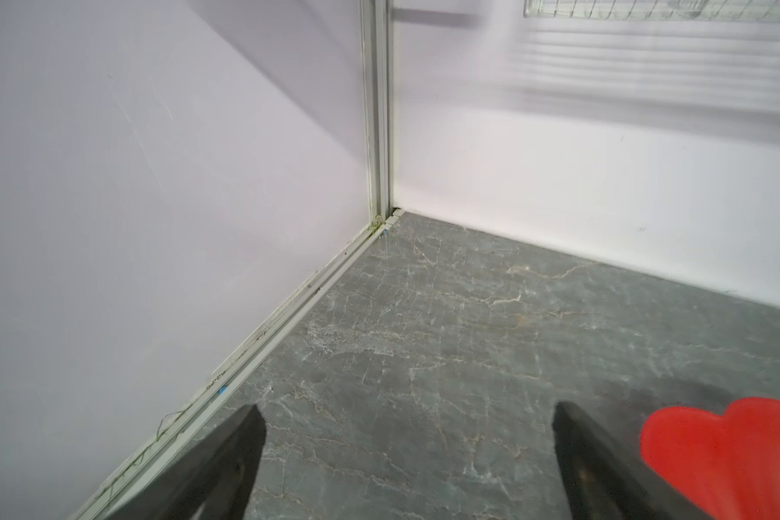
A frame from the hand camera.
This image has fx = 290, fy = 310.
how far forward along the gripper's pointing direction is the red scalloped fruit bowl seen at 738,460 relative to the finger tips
5.7 centimeters along the approach axis.
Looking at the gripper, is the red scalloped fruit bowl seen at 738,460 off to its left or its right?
right
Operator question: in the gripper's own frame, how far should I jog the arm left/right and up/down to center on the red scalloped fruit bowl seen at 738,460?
Go 23.5 centimeters right and 12.2 centimeters down.
